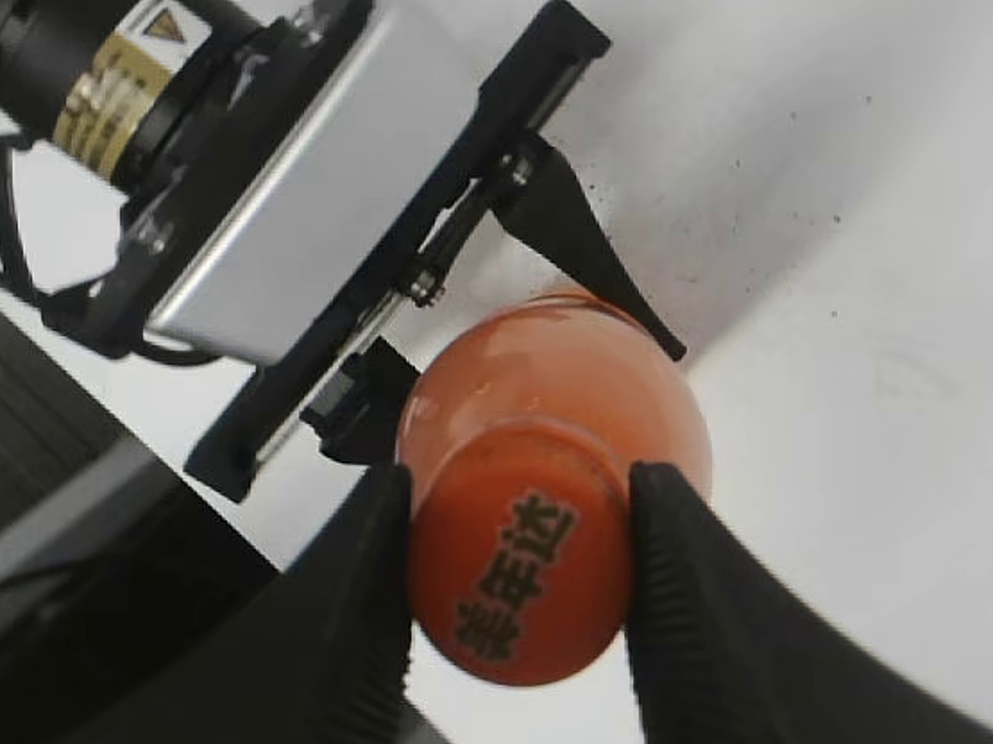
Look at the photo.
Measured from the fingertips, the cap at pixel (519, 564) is 1.4 centimeters away.
